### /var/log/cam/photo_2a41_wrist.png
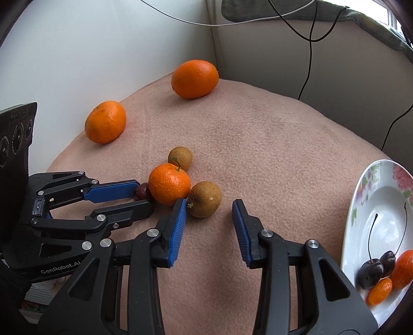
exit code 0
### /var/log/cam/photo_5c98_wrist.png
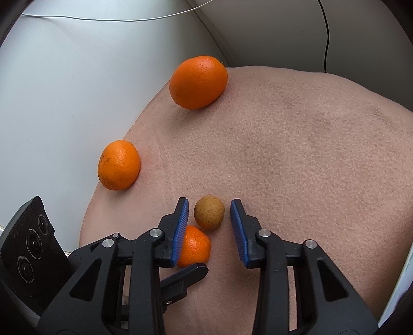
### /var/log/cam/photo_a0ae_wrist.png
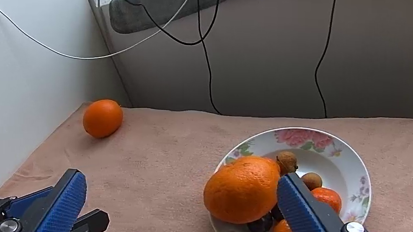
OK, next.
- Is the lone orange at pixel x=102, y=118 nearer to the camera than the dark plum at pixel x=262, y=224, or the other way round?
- the dark plum
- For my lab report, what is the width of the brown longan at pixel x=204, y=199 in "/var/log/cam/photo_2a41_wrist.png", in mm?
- approximately 25 millimetres
